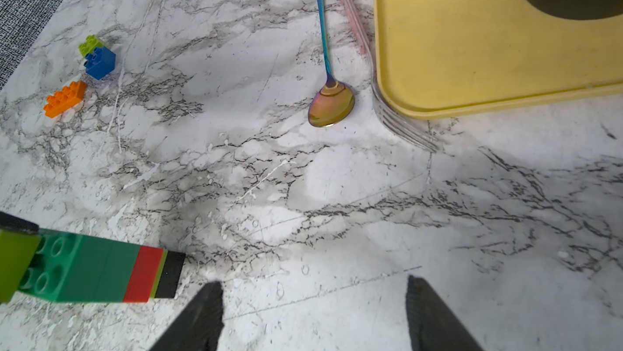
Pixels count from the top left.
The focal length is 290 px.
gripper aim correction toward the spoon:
right by 1.4 cm, up by 0.3 cm
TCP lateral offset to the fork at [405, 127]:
right by 6.7 cm
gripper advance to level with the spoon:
15.3 cm
